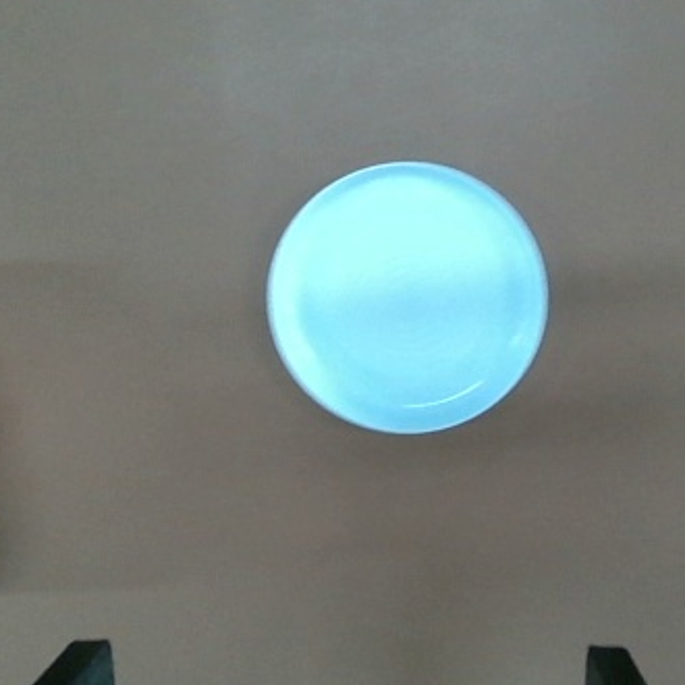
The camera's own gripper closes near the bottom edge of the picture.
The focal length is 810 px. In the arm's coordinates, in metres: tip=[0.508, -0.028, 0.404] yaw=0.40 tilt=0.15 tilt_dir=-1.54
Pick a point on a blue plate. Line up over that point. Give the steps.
Blue plate: pixel (407, 295)
Where the gripper would land: (422, 309)
Error right in the picture ≈ -0.010 m
Error up in the picture ≈ 0.010 m
Picture right, in the arm's axes = (cos(yaw), sin(yaw)) = (cos(0.40), sin(0.40)) = (0.921, 0.389)
Picture up, in the arm's axes = (-sin(yaw), cos(yaw)) = (-0.389, 0.921)
Move = error right · picture right + error up · picture up = -0.010 · (0.921, 0.389) + 0.010 · (-0.389, 0.921) = (-0.013, 0.005) m
Goal = tip + move = (0.508, -0.028) + (-0.013, 0.005) = (0.495, -0.023) m
Length of the move = √((-0.013)² + 0.005²) = 0.014 m
Lined up already (within 0.02 m)? 0.014 < 0.02, so yes
